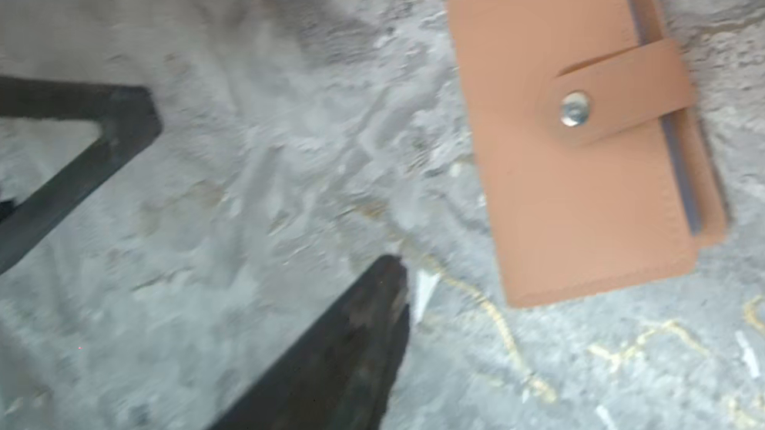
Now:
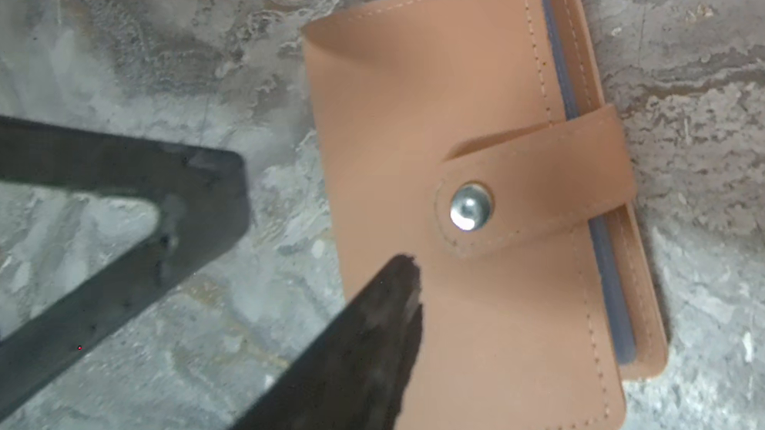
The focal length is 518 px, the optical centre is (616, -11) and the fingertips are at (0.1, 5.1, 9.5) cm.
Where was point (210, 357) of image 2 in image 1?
[376, 258]
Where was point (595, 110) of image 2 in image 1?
[661, 40]
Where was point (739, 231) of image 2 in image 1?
out of view
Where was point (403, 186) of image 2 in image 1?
[524, 102]
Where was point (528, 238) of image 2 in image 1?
[618, 130]
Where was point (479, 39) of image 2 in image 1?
out of view
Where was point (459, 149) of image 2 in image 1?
[564, 70]
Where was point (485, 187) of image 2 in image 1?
[584, 94]
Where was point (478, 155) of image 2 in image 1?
[578, 73]
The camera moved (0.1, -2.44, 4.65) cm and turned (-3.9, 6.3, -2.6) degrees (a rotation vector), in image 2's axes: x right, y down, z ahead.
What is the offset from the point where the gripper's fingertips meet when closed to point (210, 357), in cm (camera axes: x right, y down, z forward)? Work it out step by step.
In image 1: (376, 258)
Lens distortion: small
Corrected for the turn = (376, 258) rotated by (3.9, -6.3, 2.6) degrees = (300, 217)
Disparity in y = 217 − 357 = -140 px
Pixels from centre = 217 − (-11) = 228 px
Depth = (focal length × move down − pixels from centre × move ahead) ÷ disparity = (518 × (-2.44) − 228 × 4.65) ÷ (-140) = (-1263.92 − 1060.2) ÷ (-140) = -2324.12 ÷ (-140) = 16.6 cm
Right of the camera ≈ -13.0 cm
Down from the camera ≈ 11.0 cm
From the fingertips = (right, down, depth) − fingertips = (-13.0, 11.0, 16.6) − (0.1, 5.1, 9.5) = (-13.1, 5.9, 7.1) cm
Would the fingertips close on that exact spot? no
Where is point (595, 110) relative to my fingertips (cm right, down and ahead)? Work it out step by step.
In image 1: (661, 40)
Lens distortion: small
Corrected for the turn = (661, 40) rotated by (3.9, -6.3, 2.6) degrees = (602, 5)
Disparity in y = 5 − 110 = -105 px
Pixels from centre = 5 − (-11) = 16 px
Depth = (focal length × move down − pixels from centre × move ahead) ÷ disparity = (518 × (-2.44) − 16 × 4.65) ÷ (-105) = (-1263.92 − 74.4) ÷ (-105) = -1338.32 ÷ (-105) = 12.7 cm
Right of the camera ≈ -0.5 cm
Down from the camera ≈ 2.8 cm
From the fingertips = (right, down, depth) − fingertips = (-0.5, 2.8, 12.7) − (0.1, 5.1, 9.5) = (-0.6, -2.3, 3.2) cm
Would the fingertips close on that exact spot? no
